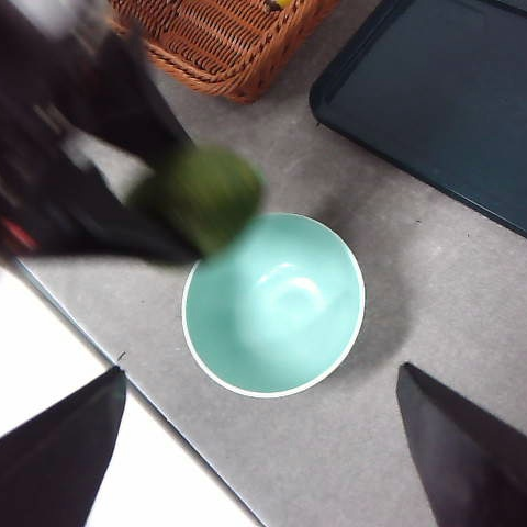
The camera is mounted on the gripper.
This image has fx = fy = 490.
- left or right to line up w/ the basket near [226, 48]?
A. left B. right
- A. left
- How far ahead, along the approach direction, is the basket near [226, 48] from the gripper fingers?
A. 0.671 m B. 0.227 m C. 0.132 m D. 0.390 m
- D. 0.390 m
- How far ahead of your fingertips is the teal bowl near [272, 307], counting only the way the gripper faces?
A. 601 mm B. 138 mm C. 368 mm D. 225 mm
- D. 225 mm
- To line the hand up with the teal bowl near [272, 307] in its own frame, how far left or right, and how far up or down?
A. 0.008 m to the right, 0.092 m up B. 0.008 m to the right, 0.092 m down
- B. 0.008 m to the right, 0.092 m down
